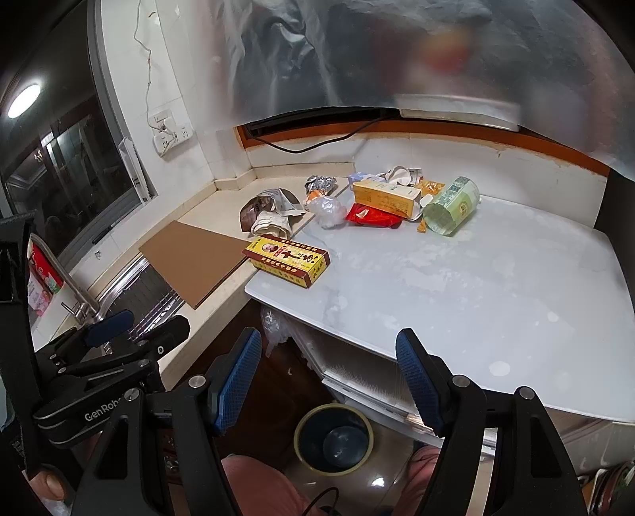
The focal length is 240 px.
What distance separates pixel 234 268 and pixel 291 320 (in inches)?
5.29

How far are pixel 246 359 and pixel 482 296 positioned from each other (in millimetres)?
278

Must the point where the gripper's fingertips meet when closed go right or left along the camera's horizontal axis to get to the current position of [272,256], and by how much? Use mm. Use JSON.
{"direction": "left", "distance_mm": 85}

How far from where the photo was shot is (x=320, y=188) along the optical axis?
1.732ft

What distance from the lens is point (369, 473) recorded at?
0.65 metres

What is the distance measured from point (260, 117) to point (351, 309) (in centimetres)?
51.5

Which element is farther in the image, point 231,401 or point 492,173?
point 492,173

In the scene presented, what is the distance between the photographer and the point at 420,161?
0.47 m

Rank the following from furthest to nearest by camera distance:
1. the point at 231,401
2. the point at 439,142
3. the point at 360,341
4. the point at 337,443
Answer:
the point at 337,443
the point at 439,142
the point at 360,341
the point at 231,401

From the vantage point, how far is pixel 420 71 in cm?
30.2

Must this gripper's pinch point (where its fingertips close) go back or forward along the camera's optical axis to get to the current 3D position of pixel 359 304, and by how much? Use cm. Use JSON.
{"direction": "forward", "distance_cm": 16.8}

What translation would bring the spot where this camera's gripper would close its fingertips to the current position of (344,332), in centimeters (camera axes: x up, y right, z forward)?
(-3.5, 1.8, 14.3)

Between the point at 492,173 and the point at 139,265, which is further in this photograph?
the point at 139,265

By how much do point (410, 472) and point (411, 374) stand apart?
2.679 feet

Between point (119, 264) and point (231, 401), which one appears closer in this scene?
point (231, 401)

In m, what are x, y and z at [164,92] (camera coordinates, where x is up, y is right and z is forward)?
(0.622, -0.575, 0.541)

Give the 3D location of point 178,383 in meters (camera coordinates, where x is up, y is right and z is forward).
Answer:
(-0.179, -0.235, 0.303)

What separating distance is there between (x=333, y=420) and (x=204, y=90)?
1.17 m

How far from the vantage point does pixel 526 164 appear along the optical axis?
1.048 feet

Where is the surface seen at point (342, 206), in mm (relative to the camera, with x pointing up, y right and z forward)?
(110, 25, 423)

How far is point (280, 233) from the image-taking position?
430mm

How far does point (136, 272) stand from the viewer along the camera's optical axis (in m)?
0.58

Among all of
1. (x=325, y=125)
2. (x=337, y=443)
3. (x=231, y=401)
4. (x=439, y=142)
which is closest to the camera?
(x=231, y=401)

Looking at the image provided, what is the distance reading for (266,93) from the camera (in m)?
0.46

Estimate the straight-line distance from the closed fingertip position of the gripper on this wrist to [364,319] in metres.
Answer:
0.16

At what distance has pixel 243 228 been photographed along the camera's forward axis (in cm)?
46.1

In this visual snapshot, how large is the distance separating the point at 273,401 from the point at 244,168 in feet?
2.44
